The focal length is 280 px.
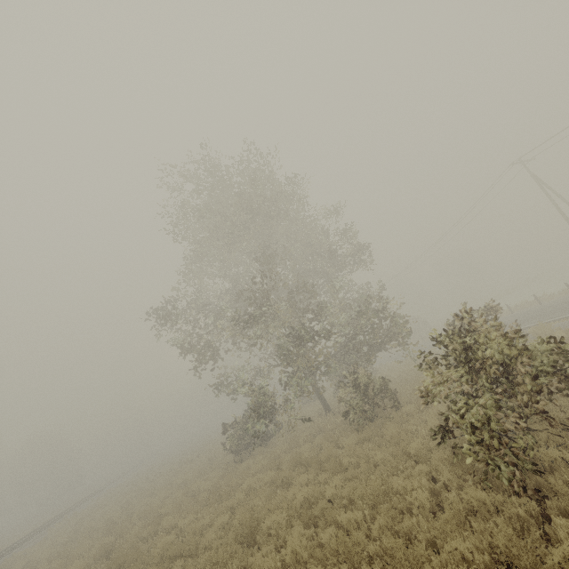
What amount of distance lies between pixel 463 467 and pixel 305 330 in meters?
7.80

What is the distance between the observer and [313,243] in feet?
69.2

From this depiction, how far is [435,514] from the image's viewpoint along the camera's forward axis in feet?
19.7

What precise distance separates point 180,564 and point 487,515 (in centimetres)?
720

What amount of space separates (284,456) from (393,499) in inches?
344

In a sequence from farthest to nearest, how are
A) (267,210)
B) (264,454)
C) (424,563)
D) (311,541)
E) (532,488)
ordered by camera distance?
(267,210) > (264,454) > (311,541) > (532,488) > (424,563)

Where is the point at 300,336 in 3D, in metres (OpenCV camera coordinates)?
(0.75, 2.49, 13.63)

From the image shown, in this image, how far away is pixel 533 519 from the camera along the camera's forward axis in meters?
4.53

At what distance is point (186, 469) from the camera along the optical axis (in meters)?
22.7

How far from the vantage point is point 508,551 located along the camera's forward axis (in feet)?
13.2

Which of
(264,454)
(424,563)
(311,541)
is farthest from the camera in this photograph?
(264,454)

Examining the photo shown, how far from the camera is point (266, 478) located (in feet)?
37.0

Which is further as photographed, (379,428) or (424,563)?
(379,428)

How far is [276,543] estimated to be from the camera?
23.3ft

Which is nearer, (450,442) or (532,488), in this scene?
(532,488)

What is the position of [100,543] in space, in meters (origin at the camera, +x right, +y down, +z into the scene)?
(-7.92, 11.17, 12.27)

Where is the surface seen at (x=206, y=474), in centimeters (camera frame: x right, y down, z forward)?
(-518, 1265, 1895)

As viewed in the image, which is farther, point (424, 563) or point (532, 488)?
point (532, 488)

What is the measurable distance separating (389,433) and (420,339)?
3438 cm

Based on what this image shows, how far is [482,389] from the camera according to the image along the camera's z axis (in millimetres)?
5664

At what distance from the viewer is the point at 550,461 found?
5273 millimetres

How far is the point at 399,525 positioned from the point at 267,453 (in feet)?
36.8

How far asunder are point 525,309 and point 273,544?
27221 millimetres
